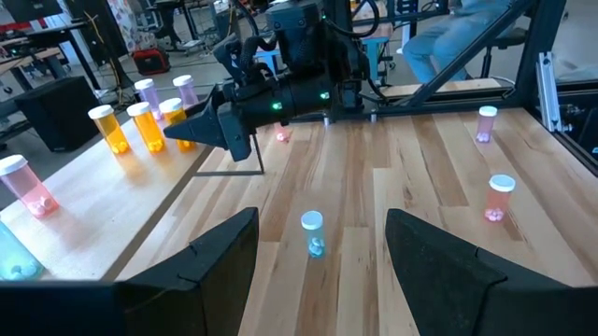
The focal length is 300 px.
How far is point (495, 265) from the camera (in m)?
0.07
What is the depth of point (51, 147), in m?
2.86
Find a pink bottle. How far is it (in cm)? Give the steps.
Pixel: (489, 111)
Opposite edges: (485, 141), (488, 106)
Span in pixels = √((488 - 485)² + (141 - 106)²) = 35 px
True span ≈ 6.5 cm
Distance from the camera = focal length × true span / span in pixels = 300 × 6.5 / 35 = 55.7 cm
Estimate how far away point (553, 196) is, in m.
0.42
